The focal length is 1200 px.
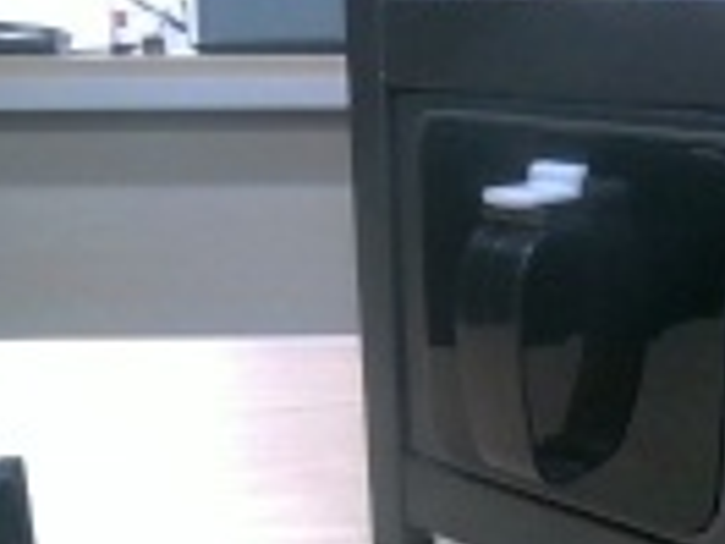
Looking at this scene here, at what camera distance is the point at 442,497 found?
0.24 m

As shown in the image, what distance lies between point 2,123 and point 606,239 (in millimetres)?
1506

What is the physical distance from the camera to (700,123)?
0.596 feet

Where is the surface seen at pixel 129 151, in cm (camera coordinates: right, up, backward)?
(-29.3, 15.0, -160.9)

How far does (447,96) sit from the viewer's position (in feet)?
0.72

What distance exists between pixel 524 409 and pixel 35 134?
149.6 cm

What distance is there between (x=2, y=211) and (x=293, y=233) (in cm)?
37.2

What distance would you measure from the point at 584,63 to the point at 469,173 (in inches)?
1.19

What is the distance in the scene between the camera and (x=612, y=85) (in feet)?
0.63

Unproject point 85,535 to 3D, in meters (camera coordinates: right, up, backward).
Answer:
(-0.064, -0.062, -0.281)

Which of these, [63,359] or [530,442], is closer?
[530,442]

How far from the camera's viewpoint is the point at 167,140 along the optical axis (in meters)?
1.61

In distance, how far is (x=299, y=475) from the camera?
12.59 inches

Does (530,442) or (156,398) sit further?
(156,398)

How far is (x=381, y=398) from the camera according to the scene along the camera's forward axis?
0.799ft

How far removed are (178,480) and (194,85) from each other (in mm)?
1311

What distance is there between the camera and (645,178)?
7.40 inches

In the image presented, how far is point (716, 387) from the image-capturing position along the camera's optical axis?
182 millimetres

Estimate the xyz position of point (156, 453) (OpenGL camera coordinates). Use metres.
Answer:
(-0.058, -0.052, -0.346)

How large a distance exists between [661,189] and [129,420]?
232 mm
